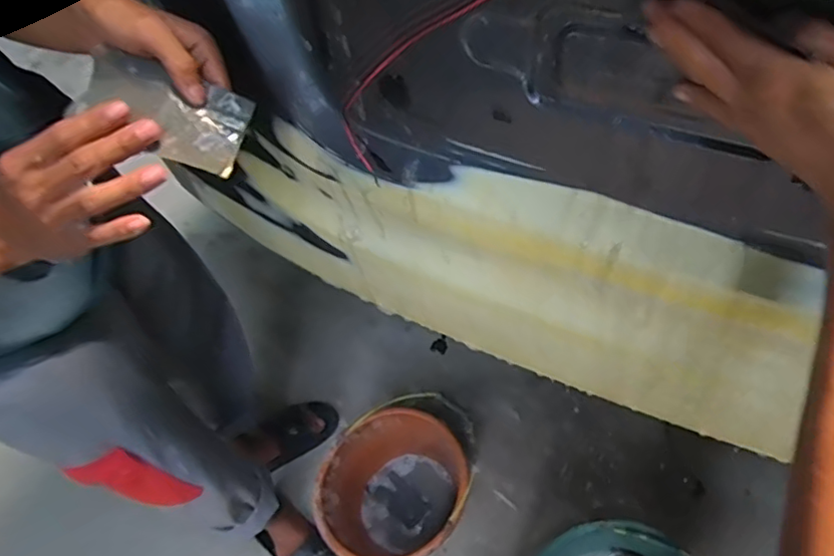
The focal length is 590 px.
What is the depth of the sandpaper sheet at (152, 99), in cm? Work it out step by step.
Edges: (88, 82), (243, 142)
Actual size: about 12.2 cm
Size in the image = sqrt((243 - 88)^2 + (142 - 82)^2) = 166 px
Distance from the camera = focal length * actual size / size in the image = 590 * 12.2 / 166 = 43.4 cm
